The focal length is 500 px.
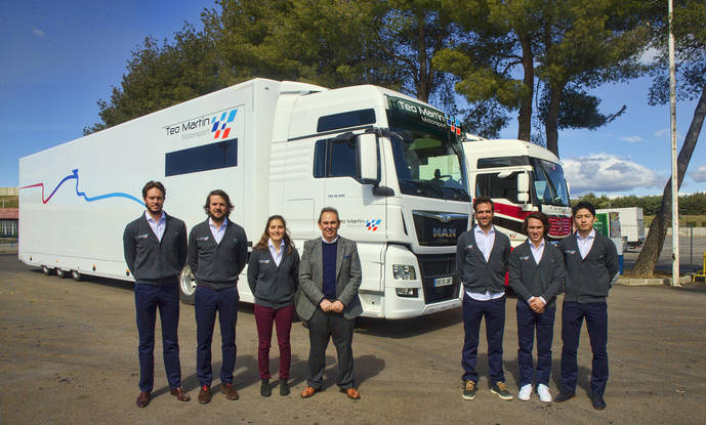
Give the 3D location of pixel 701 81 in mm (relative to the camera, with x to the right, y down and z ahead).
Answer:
(10910, -4107, 15516)

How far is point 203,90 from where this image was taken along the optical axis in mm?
23141

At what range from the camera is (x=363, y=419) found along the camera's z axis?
4.04m

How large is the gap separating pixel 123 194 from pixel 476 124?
12.2 m

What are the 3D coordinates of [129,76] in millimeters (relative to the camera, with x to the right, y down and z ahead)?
(-11849, -7229, 26281)

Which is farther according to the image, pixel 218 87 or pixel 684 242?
pixel 684 242

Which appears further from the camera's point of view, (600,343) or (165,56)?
(165,56)

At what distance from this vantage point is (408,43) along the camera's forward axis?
17391 millimetres

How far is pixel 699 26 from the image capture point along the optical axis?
525 inches

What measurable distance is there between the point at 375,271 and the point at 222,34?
16230 mm

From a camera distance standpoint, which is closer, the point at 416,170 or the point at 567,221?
the point at 416,170

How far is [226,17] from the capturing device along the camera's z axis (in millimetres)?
19469

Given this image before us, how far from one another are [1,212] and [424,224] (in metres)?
56.9

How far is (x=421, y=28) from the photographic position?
53.8 ft

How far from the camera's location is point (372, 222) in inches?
255

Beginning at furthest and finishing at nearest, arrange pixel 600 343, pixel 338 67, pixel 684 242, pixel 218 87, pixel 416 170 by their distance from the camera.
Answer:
pixel 684 242 > pixel 218 87 > pixel 338 67 > pixel 416 170 > pixel 600 343

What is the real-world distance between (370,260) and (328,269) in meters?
2.04

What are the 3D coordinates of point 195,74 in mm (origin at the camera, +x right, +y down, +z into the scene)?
(-7435, -6518, 23344)

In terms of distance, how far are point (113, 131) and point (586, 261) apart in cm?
997

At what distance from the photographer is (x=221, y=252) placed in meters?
4.43

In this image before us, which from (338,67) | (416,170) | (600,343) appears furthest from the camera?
(338,67)

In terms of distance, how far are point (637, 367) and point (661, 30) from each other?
1284cm

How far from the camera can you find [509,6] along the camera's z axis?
1338 centimetres
